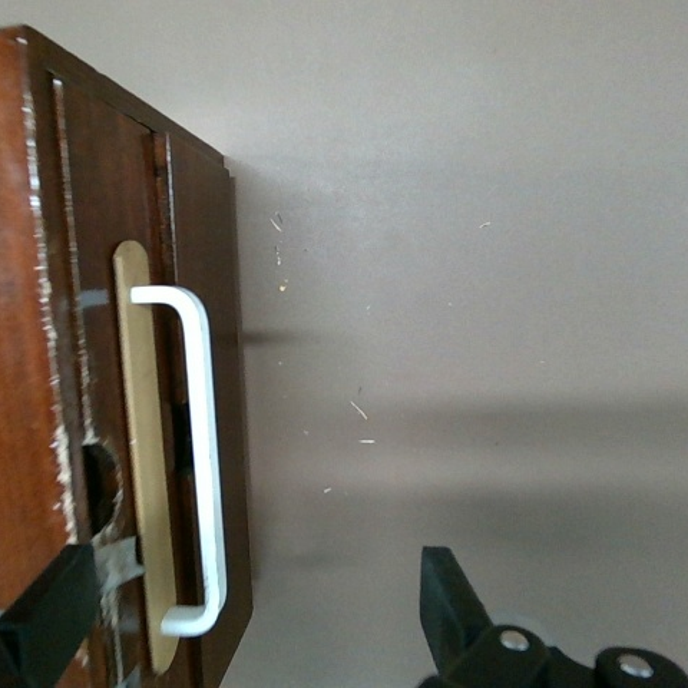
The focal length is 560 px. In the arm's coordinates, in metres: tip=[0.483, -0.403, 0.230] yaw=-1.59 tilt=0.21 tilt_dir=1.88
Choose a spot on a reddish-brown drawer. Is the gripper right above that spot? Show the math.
Reddish-brown drawer: pixel (149, 360)
Going straight down, the gripper lands at: (346, 386)
Offset right in the picture ≈ -0.072 m
Offset up in the picture ≈ 0.044 m
Picture right, in the arm's axes = (cos(yaw), sin(yaw)) = (cos(-1.59), sin(-1.59)) = (-0.019, -1.000)
Picture up, in the arm's axes = (-sin(yaw), cos(yaw)) = (1.000, -0.019)
Move = offset right × picture right + offset up × picture up = -0.072 × (-0.019, -1.000) + 0.044 × (1.000, -0.019) = (0.045, 0.071) m
New position = tip + move = (0.483, -0.403) + (0.045, 0.071) = (0.528, -0.332) m
Distance to move = √(0.045² + 0.071²) = 0.084 m
Lined up (within 0.02 m)? 0.084 ≥ 0.02, so no
